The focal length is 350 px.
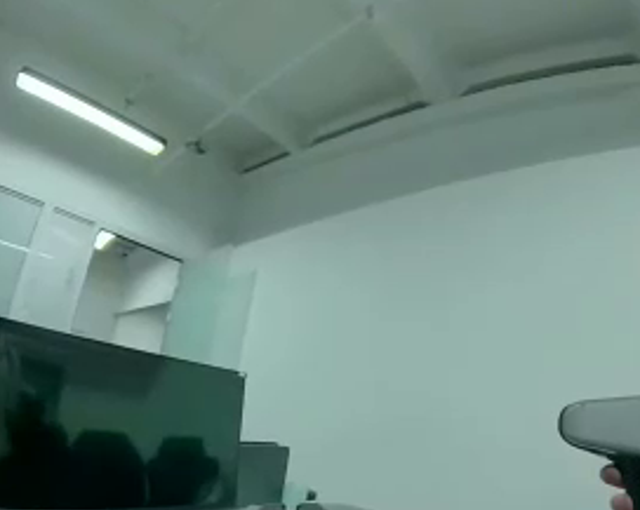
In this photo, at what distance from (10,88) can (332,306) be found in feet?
10.643

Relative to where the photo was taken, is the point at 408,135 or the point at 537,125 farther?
the point at 408,135

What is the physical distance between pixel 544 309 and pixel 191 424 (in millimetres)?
1536

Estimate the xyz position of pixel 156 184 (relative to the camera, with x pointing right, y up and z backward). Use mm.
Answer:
(-1590, 745, -3340)

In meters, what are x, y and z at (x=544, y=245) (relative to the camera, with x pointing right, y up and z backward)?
(1.087, 0.080, -1.619)

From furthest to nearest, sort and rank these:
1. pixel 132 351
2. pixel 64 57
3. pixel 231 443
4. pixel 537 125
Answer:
1. pixel 64 57
2. pixel 537 125
3. pixel 231 443
4. pixel 132 351

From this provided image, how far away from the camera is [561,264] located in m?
1.530

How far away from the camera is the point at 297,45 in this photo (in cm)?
253.5

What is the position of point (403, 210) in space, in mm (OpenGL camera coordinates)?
(529, 290, -2286)

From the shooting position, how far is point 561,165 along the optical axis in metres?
1.759

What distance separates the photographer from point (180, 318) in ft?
10.094

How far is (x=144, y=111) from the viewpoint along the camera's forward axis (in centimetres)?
313.1

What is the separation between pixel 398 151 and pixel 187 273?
2188 millimetres

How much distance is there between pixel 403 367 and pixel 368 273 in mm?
664

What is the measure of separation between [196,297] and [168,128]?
1.695 meters

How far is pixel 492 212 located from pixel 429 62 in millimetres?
1166

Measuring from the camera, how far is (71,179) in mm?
2705

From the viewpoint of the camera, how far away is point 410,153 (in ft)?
8.768

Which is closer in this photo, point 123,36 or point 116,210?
point 123,36

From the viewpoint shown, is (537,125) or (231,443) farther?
(537,125)

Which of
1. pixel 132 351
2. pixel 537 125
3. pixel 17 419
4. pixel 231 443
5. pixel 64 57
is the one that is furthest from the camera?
pixel 64 57

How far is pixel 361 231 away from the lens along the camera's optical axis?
2436 millimetres

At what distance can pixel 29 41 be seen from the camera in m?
2.362
